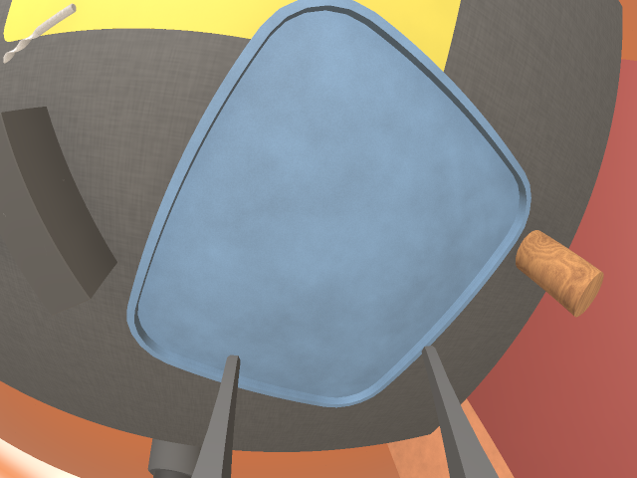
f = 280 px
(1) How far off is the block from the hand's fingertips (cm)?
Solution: 16.6
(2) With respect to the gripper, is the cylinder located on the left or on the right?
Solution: right
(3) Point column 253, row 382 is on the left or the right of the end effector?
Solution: left
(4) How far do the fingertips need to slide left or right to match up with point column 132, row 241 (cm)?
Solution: left: 12.3
